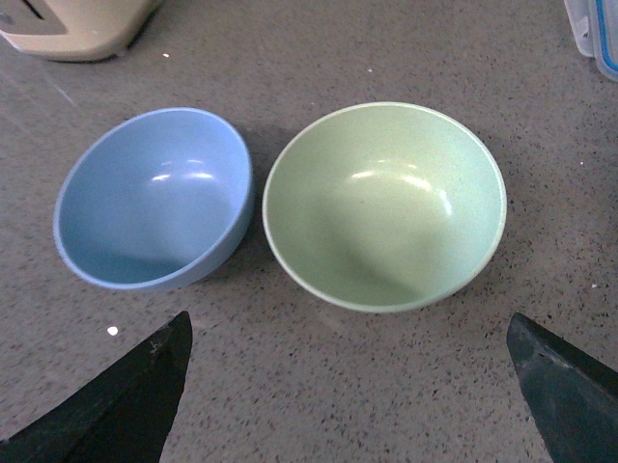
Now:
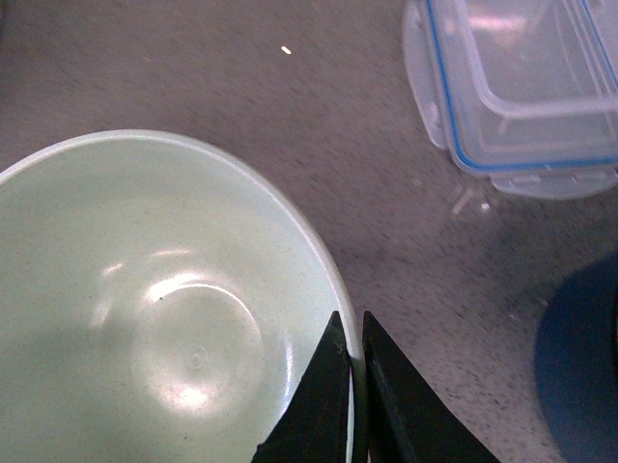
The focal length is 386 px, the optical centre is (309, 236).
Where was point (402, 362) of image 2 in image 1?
on the gripper
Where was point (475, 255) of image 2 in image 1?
[610, 147]
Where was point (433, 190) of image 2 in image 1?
[572, 93]
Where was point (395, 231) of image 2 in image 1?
[530, 122]
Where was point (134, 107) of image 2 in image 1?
[303, 14]
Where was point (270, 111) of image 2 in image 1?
[423, 23]
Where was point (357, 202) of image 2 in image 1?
[496, 96]
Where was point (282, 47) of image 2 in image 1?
out of view
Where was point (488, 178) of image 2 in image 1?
out of view
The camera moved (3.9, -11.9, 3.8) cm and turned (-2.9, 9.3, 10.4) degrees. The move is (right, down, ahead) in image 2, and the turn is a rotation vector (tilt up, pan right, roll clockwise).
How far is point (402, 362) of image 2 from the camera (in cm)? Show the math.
In image 1: it moves with the camera, so can't triangulate
Depth by eye ≈ 7.9 cm
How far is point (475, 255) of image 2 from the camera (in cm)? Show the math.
In image 1: (610, 147)
Lens distortion: small
With the camera's turn undone = (610, 147) rotated by (2.9, -9.3, -10.4) degrees = (504, 93)
Disparity in y = 93 - 255 = -162 px
Pixels from centre = 93 - 236 = -143 px
Depth = (focal length * move down - pixels from centre * move ahead) / disparity = (386 * (-11.9) - (-143) * 3.8) / (-162) = (-4593.4 - (-543.4)) / (-162) = -4050 / (-162) = 25.0 cm
